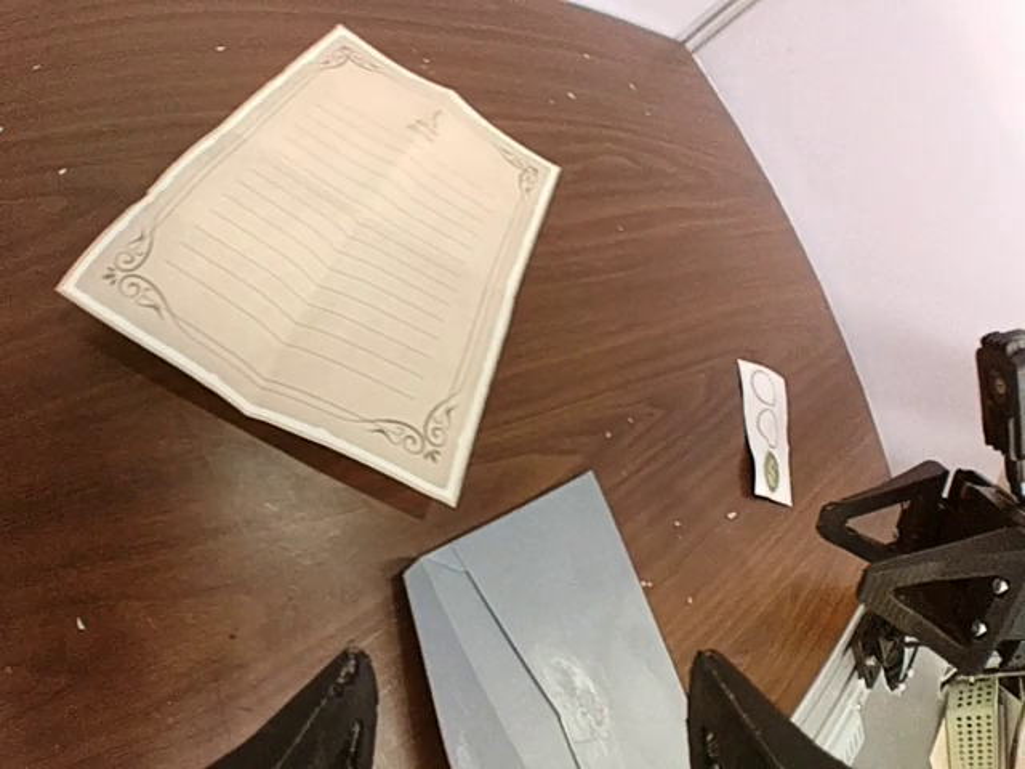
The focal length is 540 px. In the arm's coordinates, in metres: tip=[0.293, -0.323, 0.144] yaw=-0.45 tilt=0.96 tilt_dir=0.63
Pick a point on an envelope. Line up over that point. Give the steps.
Envelope: at (553, 673)
Going straight down, the gripper lands at: (345, 633)
Error right in the image ~ 0.104 m
Error up in the image ~ -0.018 m
Image right, in the arm's axes = (cos(yaw), sin(yaw)) = (cos(-0.45), sin(-0.45)) = (0.900, -0.435)
Image up, in the arm's axes = (-sin(yaw), cos(yaw)) = (0.435, 0.900)
Move = error right * image right + error up * image up = 0.104 * (0.900, -0.435) + (-0.018) * (0.435, 0.900) = (0.086, -0.061) m
Target = tip + move = (0.293, -0.323) + (0.086, -0.061) = (0.379, -0.384) m
Length of the move = sqrt(0.086**2 + (-0.061)**2) = 0.105 m
Lined up before moving (within 0.02 m)? 0.105 >= 0.02, so no
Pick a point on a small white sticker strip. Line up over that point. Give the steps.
Small white sticker strip: at (763, 385)
Going straight down, the gripper lands at: (345, 633)
Error right in the image ~ 0.317 m
Error up in the image ~ 0.186 m
Image right, in the arm's axes = (cos(yaw), sin(yaw)) = (cos(-0.45), sin(-0.45)) = (0.900, -0.435)
Image up, in the arm's axes = (-sin(yaw), cos(yaw)) = (0.435, 0.900)
Move = error right * image right + error up * image up = 0.317 * (0.900, -0.435) + 0.186 * (0.435, 0.900) = (0.366, 0.030) m
Target = tip + move = (0.293, -0.323) + (0.366, 0.030) = (0.659, -0.293) m
Length of the move = sqrt(0.366**2 + 0.030**2) = 0.367 m
Lined up before moving (within 0.02 m)? 0.367 >= 0.02, so no
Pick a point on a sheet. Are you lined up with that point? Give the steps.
Sheet: at (325, 260)
Going straight down, the gripper lands at: (345, 633)
Error right in the image ~ -0.032 m
Error up in the image ~ 0.165 m
Image right, in the arm's axes = (cos(yaw), sin(yaw)) = (cos(-0.45), sin(-0.45)) = (0.900, -0.435)
Image up, in the arm's axes = (-sin(yaw), cos(yaw)) = (0.435, 0.900)
Move = error right * image right + error up * image up = -0.032 * (0.900, -0.435) + 0.165 * (0.435, 0.900) = (0.043, 0.162) m
Target = tip + move = (0.293, -0.323) + (0.043, 0.162) = (0.336, -0.161) m
Length of the move = sqrt(0.043**2 + 0.162**2) = 0.168 m
Lined up (within 0.02 m)? 0.168 >= 0.02, so no
